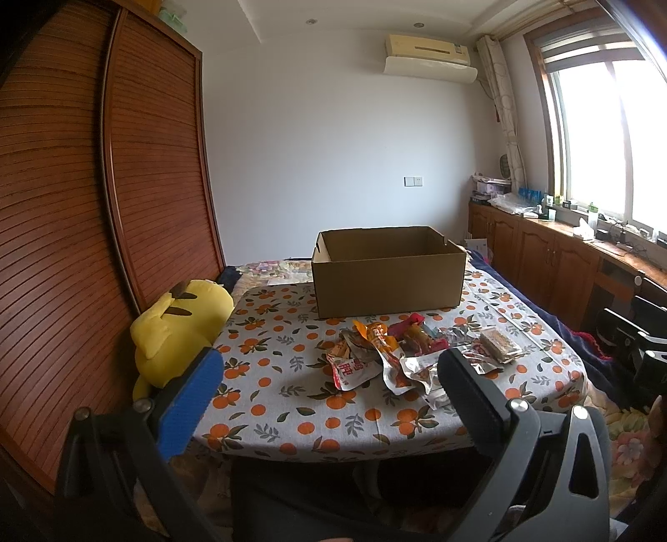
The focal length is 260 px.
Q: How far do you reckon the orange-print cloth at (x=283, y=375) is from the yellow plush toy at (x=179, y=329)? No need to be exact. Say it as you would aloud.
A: sixteen inches
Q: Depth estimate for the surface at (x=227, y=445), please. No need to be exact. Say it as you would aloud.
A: ten inches
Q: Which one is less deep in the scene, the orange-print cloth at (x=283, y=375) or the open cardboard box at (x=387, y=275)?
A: the orange-print cloth
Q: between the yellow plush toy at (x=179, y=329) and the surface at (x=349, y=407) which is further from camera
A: the yellow plush toy at (x=179, y=329)
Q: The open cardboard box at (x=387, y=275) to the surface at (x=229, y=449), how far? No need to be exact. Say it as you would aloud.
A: fifteen inches
